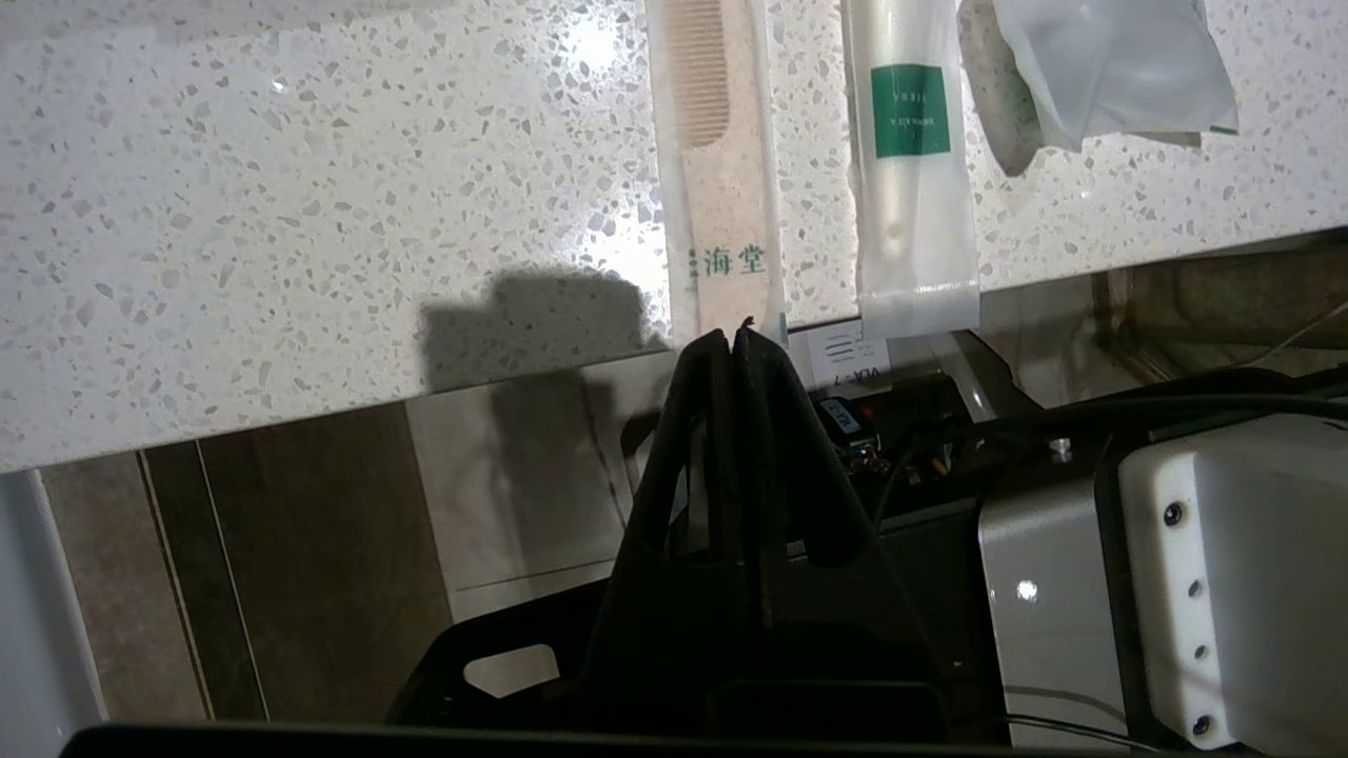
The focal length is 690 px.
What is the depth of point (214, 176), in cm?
20.9
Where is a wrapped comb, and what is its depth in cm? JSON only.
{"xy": [719, 200], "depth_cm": 22.3}
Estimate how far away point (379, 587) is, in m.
0.859
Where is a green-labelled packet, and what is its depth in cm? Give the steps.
Pixel: (911, 158)
Edges: (858, 183), (968, 177)
Size in pixels = √((968 - 858)² + (183 - 177)²) = 110 px
True size ≈ 3.8 cm
Depth = focal length × true size / size in pixels = 690 × 3.8 / 110 = 23.8 cm
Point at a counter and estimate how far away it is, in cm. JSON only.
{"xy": [317, 190], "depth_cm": 21.2}
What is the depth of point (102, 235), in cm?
20.7
